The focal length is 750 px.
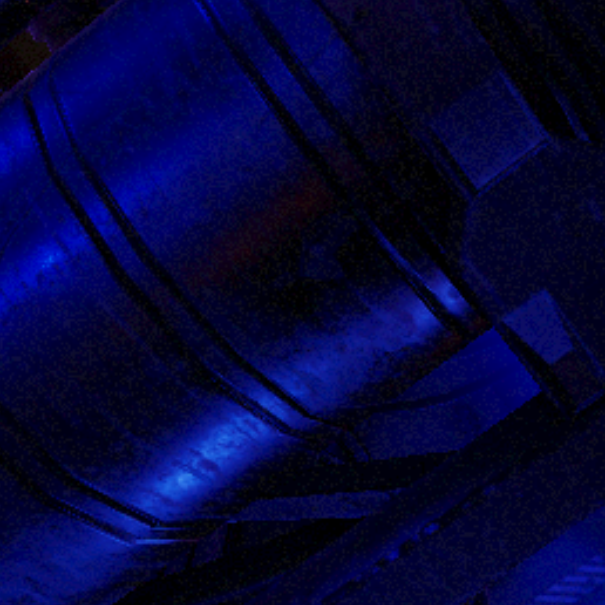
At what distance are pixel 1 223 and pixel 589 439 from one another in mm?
1350

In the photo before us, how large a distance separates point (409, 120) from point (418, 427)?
13.2m

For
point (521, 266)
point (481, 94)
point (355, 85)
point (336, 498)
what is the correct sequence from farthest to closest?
point (336, 498), point (355, 85), point (521, 266), point (481, 94)

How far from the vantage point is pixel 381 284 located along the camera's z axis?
1700mm

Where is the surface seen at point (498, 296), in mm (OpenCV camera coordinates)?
(380, -13, 1402)

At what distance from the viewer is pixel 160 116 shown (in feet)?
5.43

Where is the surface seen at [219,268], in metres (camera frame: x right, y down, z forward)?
(-0.17, -0.08, 1.66)

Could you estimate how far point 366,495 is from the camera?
8.07ft

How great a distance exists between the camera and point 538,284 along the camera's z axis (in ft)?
4.57

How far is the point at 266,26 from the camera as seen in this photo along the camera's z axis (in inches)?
62.7

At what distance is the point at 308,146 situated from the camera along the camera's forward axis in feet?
5.16

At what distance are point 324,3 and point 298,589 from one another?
1.23 meters

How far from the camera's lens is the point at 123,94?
1.71 meters

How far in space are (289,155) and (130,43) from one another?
0.50m

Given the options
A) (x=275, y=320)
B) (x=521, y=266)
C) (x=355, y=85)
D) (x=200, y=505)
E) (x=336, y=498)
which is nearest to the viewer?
(x=521, y=266)

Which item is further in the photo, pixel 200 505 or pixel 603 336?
pixel 200 505

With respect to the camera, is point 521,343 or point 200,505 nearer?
point 521,343

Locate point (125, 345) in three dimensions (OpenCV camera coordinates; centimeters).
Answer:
(-38, 9, 172)

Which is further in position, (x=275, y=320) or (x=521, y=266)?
(x=275, y=320)

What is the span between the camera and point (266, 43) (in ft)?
5.23

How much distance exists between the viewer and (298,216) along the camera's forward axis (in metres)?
1.62

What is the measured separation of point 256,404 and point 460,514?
0.56 m

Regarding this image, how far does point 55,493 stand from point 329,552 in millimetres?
649
